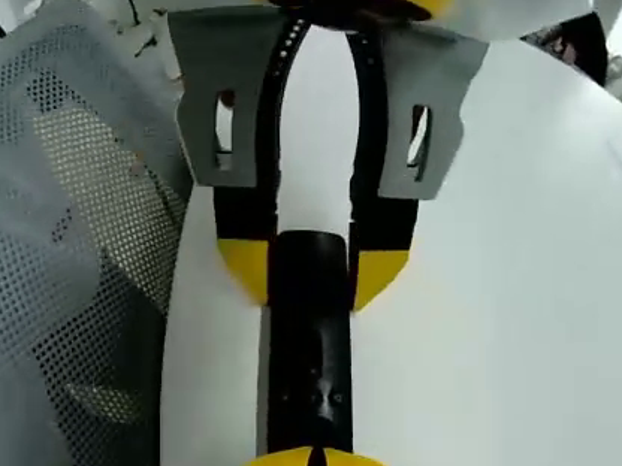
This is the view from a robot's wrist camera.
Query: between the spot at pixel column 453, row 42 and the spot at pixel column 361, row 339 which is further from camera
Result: the spot at pixel column 361, row 339
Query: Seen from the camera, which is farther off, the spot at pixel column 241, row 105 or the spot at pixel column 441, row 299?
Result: the spot at pixel column 441, row 299
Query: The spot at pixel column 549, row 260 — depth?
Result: ~18.9cm
